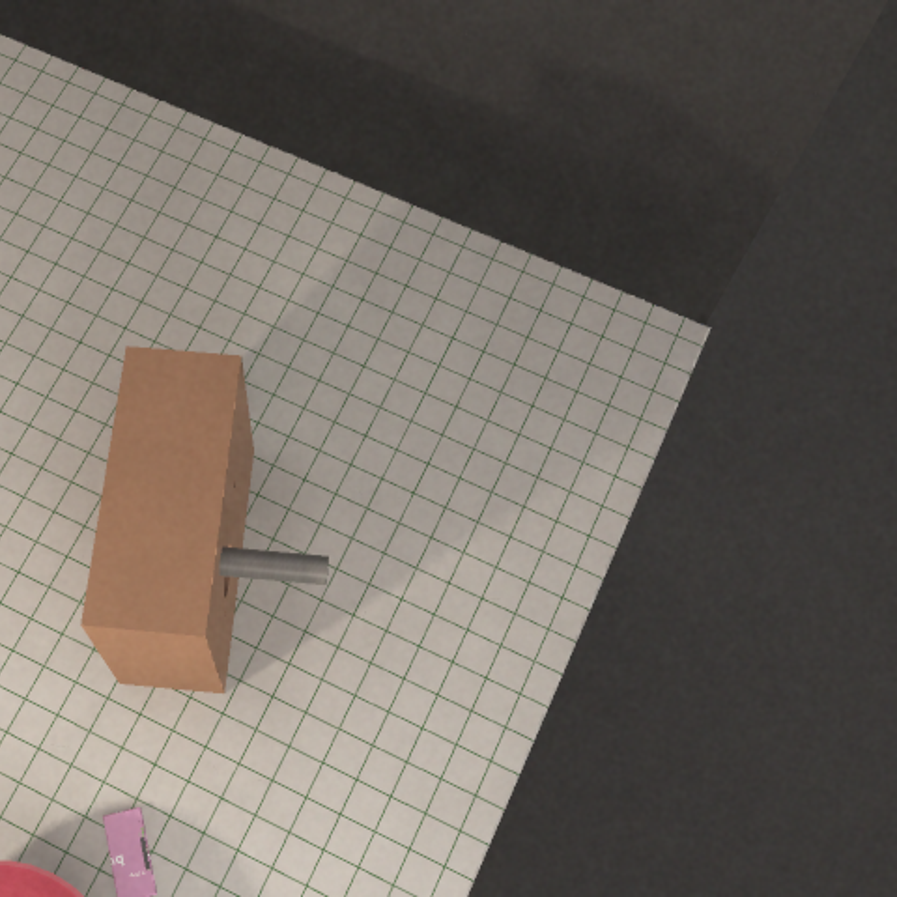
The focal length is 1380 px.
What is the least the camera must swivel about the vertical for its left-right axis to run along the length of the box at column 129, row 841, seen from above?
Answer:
around 75°
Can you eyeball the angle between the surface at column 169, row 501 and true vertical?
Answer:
around 90°
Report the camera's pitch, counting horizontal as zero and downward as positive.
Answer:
around 68°
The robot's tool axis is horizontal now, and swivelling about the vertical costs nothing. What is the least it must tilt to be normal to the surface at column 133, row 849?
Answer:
around 90°
